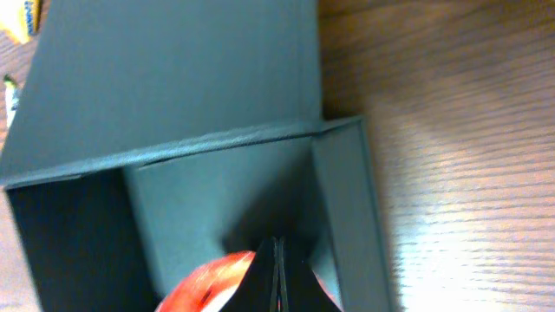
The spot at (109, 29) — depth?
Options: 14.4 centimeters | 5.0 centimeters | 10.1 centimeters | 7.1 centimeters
14.4 centimeters
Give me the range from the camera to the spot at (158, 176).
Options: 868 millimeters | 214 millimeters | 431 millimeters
214 millimeters
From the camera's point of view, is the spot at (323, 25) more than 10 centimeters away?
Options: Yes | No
Yes
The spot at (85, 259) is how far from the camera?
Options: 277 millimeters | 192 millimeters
192 millimeters
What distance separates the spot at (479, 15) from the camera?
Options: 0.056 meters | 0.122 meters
0.122 meters
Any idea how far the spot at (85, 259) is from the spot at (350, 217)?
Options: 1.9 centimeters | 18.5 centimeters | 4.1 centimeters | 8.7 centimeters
18.5 centimeters
